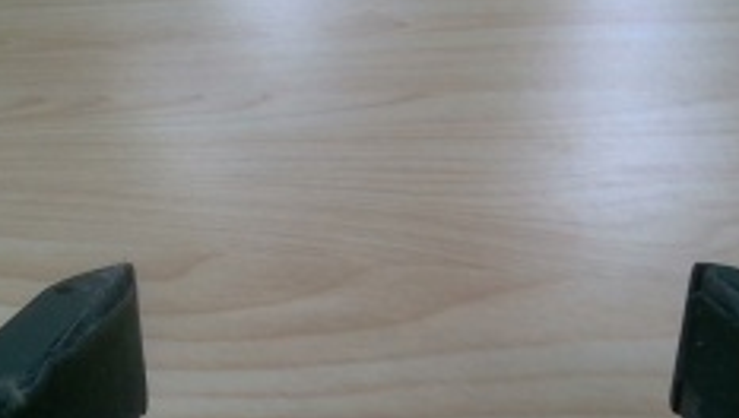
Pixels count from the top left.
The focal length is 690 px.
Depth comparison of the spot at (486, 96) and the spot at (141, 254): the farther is the spot at (486, 96).
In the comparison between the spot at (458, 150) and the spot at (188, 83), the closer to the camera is the spot at (458, 150).
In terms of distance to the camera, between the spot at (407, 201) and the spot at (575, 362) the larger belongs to the spot at (407, 201).
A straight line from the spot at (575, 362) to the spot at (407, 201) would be 80 mm long.
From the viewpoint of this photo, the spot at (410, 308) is 190 mm away.
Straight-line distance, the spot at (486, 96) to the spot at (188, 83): 138 mm.
